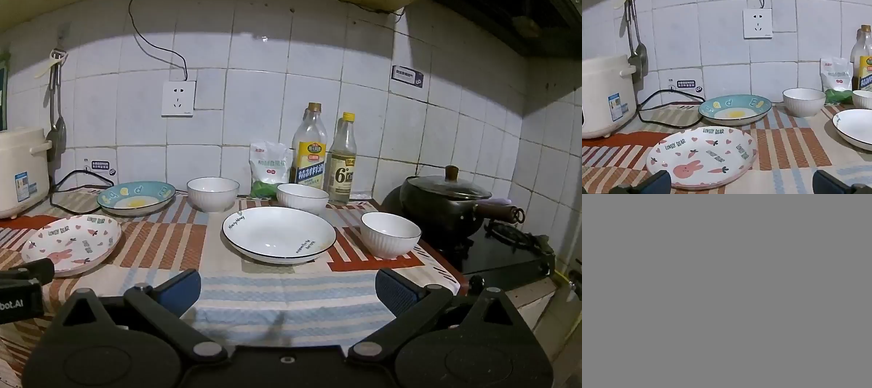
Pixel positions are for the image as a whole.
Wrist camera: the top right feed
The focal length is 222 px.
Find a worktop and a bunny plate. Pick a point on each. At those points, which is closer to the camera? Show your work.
Worktop: pixel (784, 189), depth: about 32.0 cm
Bunny plate: pixel (703, 158), depth: about 40.5 cm
Comparison: 32.0 < 40.5
Closer to the camera: worktop
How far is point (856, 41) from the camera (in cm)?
61.9
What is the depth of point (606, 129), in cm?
49.3
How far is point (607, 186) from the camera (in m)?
0.33
